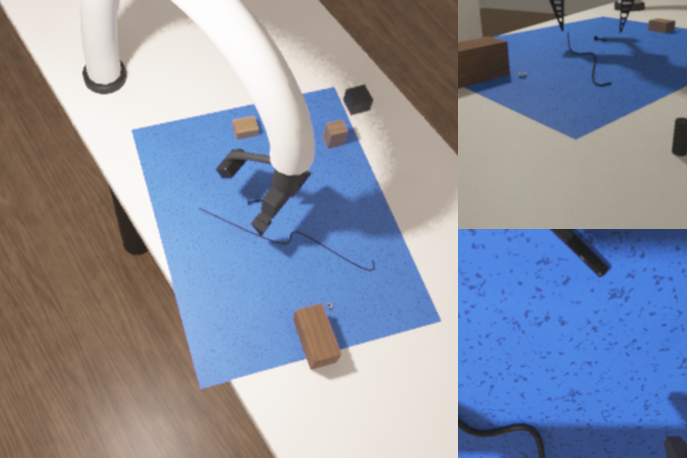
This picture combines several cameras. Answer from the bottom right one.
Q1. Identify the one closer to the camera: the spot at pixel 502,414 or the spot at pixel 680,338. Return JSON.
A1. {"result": "spot at pixel 680,338"}

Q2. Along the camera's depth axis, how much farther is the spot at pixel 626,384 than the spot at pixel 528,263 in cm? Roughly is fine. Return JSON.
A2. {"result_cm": 4}

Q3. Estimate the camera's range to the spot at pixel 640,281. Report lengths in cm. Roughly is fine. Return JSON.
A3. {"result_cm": 11}

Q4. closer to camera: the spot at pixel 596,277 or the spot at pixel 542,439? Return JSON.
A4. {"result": "spot at pixel 596,277"}

